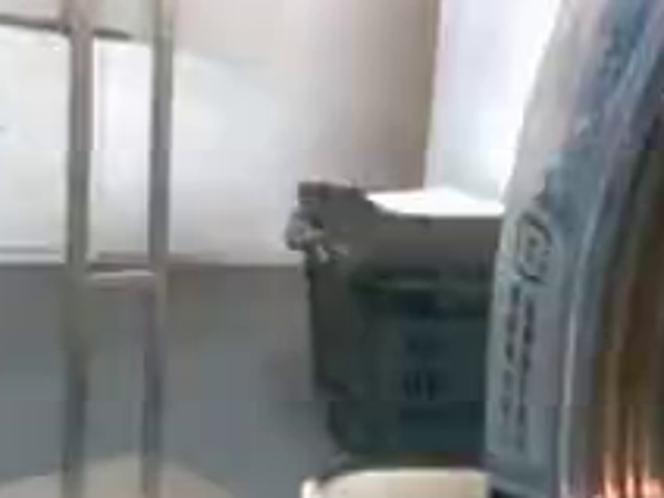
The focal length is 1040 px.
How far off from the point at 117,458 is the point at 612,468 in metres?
1.512

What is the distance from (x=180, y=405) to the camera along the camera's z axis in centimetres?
208.2

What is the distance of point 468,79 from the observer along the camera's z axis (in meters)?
2.027

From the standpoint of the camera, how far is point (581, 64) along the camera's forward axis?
0.325 m

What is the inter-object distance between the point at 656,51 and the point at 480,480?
3.054 feet

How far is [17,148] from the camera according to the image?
334.4cm

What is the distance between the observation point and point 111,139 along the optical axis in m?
3.262

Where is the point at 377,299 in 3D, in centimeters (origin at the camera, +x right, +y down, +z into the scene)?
(7.9, 8.2, 172.2)

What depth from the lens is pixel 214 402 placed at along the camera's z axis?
6.952 ft

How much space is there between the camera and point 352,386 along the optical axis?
1.827 metres

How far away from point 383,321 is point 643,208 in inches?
55.82

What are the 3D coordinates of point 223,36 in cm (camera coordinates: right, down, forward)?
(-14.8, -31.5, 164.9)

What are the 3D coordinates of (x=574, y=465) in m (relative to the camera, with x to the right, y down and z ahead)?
(0.081, 0.073, 0.340)

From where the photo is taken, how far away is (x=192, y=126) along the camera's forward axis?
334.5 centimetres

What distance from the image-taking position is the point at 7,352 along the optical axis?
242.5 cm
